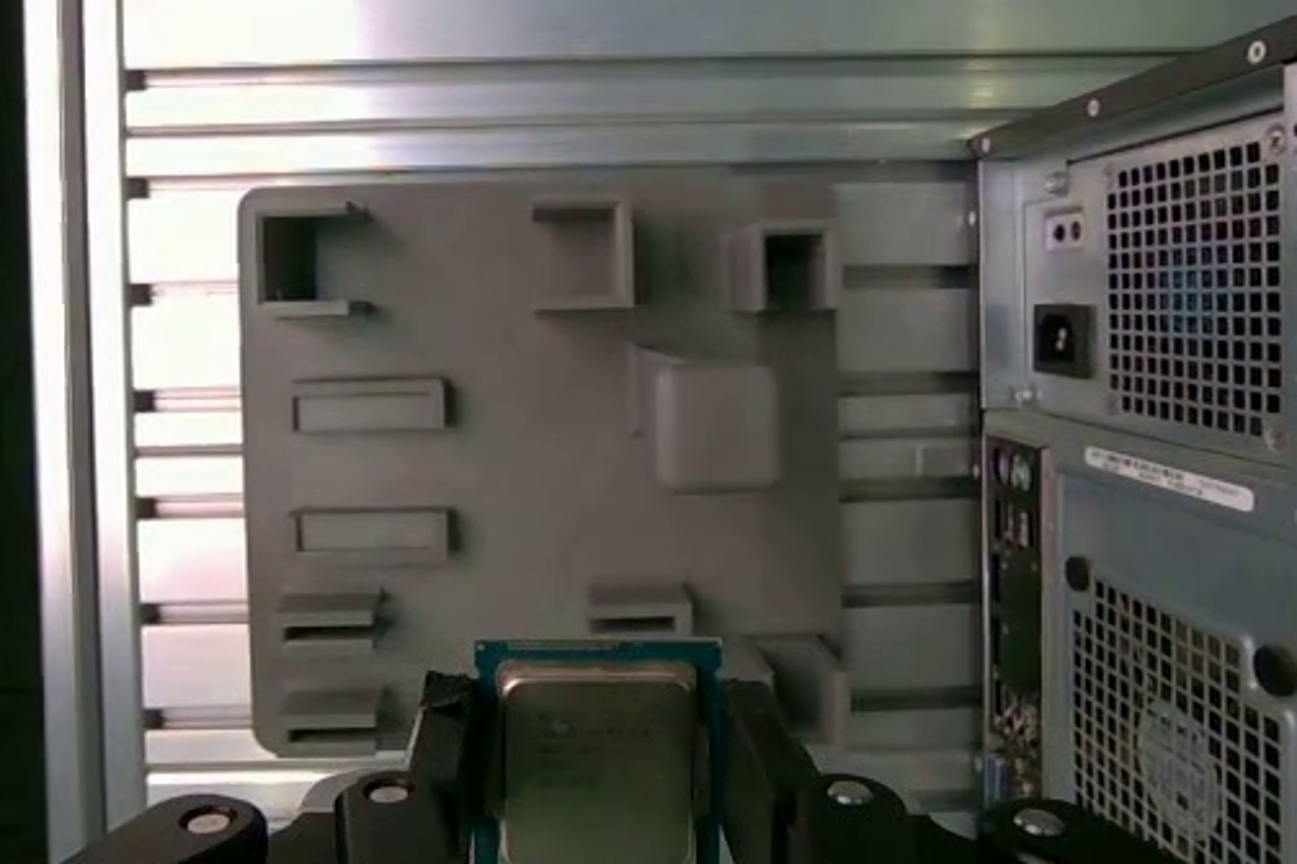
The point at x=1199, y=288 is 4 inches above the tabletop.
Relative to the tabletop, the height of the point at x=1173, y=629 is 5 inches.
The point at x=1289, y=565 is 6 inches above the tabletop.
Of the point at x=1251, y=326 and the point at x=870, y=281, the point at x=1251, y=326 is higher.
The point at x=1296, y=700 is 6 inches above the tabletop.
